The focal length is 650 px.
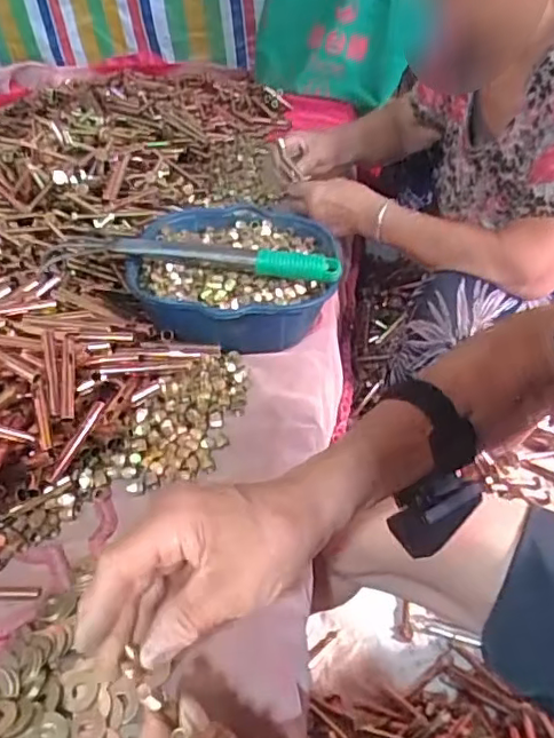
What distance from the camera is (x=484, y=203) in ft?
3.00

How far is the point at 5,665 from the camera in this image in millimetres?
428

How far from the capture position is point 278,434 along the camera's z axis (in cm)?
60.5

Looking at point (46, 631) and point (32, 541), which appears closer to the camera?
point (46, 631)

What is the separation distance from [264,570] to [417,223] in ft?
1.89

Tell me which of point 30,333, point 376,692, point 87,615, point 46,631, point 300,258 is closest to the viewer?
point 87,615

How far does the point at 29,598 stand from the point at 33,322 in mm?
255

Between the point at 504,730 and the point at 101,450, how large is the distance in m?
0.61

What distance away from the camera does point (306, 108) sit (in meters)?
1.34

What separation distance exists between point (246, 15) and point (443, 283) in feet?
3.32

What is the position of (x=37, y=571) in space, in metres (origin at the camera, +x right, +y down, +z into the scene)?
(-0.186, 0.157, 0.496)

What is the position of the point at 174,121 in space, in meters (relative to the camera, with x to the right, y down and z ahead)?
(-0.186, -0.449, 1.140)

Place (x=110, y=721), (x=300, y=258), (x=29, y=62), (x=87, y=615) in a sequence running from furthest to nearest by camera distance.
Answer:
1. (x=29, y=62)
2. (x=300, y=258)
3. (x=110, y=721)
4. (x=87, y=615)

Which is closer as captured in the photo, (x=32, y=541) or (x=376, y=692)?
(x=32, y=541)

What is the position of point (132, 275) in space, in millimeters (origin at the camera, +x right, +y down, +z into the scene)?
(-156, -101, 680)

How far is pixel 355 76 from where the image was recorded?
136.2 centimetres

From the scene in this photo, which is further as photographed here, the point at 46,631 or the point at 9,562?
the point at 9,562

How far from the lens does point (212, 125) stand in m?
1.21

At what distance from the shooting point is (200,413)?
607 mm

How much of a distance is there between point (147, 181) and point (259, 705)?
70.6 cm

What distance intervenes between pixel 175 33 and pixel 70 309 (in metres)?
1.08

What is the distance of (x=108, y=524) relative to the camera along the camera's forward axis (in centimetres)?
53.5

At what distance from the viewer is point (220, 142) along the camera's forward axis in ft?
3.89
